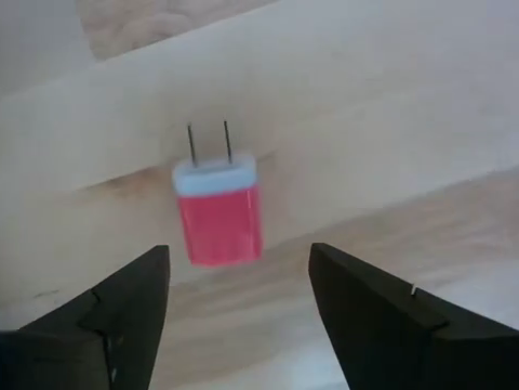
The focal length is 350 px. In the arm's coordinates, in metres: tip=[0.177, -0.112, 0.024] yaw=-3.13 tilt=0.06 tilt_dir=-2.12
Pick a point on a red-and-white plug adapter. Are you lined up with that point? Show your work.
Red-and-white plug adapter: pixel (218, 208)
Going straight down, the gripper lands at: (239, 238)
Offset right in the image ≈ -0.008 m
Offset up in the image ≈ 0.011 m
Image right, in the arm's axes = (cos(yaw), sin(yaw)) = (cos(-3.13), sin(-3.13)) = (-1.000, -0.012)
Image up, in the arm's axes = (-sin(yaw), cos(yaw)) = (0.012, -1.000)
Move = offset right × image right + offset up × image up = -0.008 × (-1.000, -0.012) + 0.011 × (0.012, -1.000) = (0.008, -0.011) m
Target = tip + move = (0.177, -0.112) + (0.008, -0.011) = (0.185, -0.123) m
Distance to move = √(0.008² + (-0.011)²) = 0.014 m
Lined up (within 0.02 m)? 0.014 < 0.02, so yes
